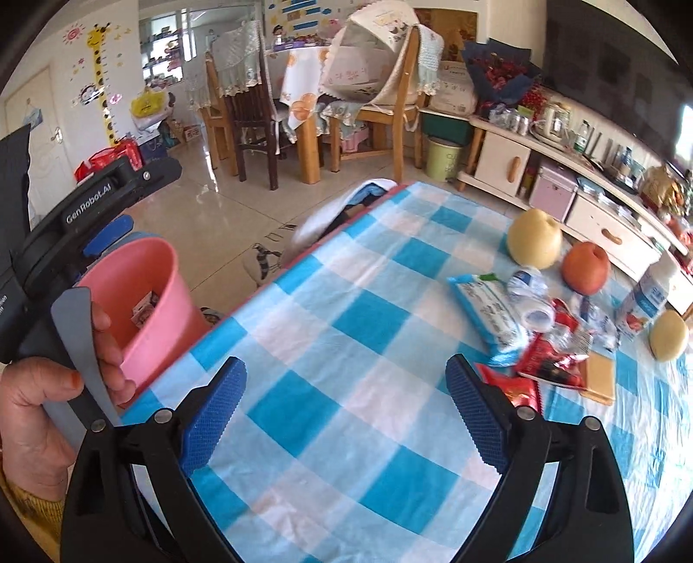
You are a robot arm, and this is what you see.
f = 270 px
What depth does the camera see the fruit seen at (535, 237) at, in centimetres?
26.7

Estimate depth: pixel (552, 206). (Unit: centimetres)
99.1

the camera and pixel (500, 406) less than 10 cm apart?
yep

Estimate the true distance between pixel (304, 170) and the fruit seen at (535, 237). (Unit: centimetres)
132.7

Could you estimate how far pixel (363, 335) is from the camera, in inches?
9.6

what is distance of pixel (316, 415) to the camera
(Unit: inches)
7.6

